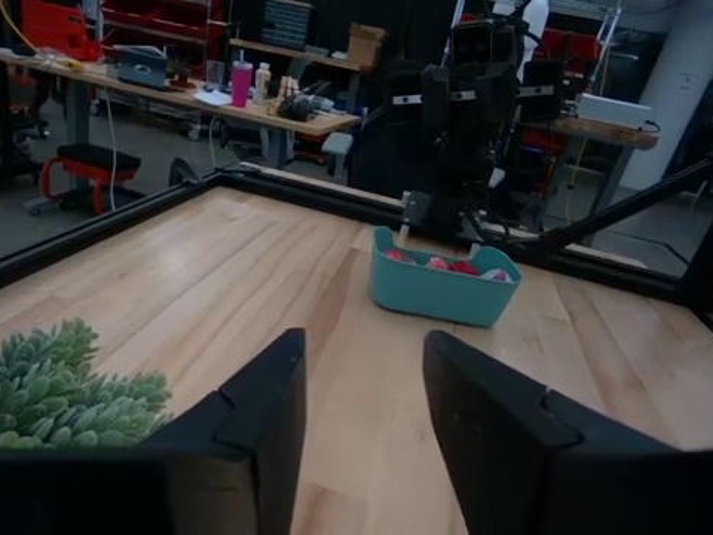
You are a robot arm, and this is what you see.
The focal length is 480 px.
the spot at pixel (14, 440) or the spot at pixel (637, 144) nearer to camera Answer: That's the spot at pixel (14, 440).
From the camera, how far is the spot at pixel (348, 72)? Answer: Roughly 15.1 feet from the viewpoint.
What's the spatial distance between the spot at pixel (14, 440) and the spot at pixel (45, 228)? Answer: I'd say 9.1 feet.
Determine whether the spot at pixel (331, 28) is positioned farther from the camera than the spot at pixel (15, 286). Answer: Yep
How far does the spot at pixel (45, 228) lie from the point of view of this shot? Answer: I'd estimate 7.9 feet.
